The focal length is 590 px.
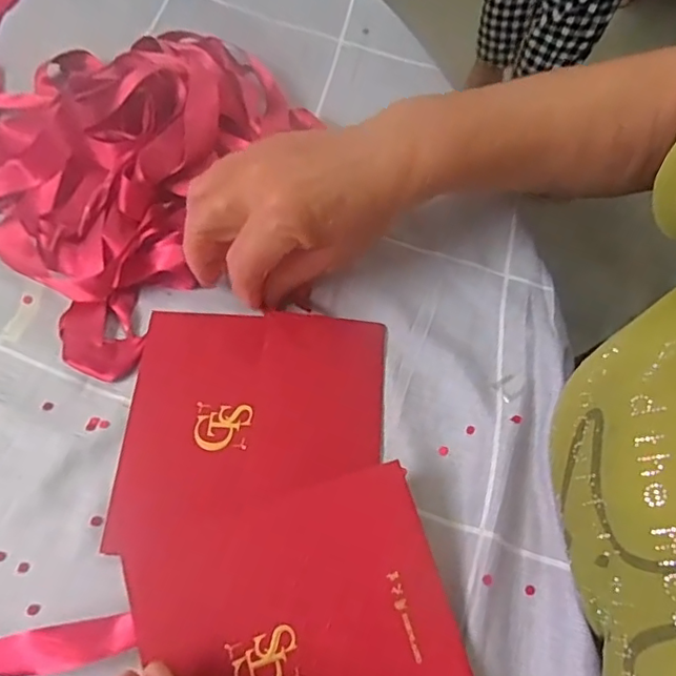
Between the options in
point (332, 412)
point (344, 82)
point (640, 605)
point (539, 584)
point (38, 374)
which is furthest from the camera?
point (344, 82)

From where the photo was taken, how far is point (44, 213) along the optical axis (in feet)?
1.371

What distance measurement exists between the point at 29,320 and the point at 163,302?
0.266ft

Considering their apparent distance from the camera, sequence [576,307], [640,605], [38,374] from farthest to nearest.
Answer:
[576,307] → [38,374] → [640,605]

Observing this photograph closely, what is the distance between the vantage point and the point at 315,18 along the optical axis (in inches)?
19.63

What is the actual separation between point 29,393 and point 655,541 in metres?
0.340

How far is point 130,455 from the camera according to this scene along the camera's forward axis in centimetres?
33.2

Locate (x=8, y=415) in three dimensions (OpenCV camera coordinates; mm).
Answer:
(-184, 46, 355)

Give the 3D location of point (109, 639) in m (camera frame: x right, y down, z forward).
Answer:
(-0.102, 0.139, 0.274)

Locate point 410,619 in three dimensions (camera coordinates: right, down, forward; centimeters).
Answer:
(3.5, 13.3, 26.6)

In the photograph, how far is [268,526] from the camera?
0.956 feet

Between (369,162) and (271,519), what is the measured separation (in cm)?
18.9

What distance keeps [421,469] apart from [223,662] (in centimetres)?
13.3

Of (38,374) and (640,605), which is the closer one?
(640,605)

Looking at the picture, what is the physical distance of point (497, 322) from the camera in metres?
0.353

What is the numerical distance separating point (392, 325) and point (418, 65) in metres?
0.232

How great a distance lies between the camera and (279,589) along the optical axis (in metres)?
0.277

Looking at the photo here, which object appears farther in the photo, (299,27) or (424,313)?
(299,27)

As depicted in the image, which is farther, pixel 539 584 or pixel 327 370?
pixel 327 370

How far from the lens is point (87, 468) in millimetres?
333

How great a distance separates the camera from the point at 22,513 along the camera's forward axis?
32.9cm

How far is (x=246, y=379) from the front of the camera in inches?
13.50

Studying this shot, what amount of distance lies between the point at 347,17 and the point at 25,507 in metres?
0.420
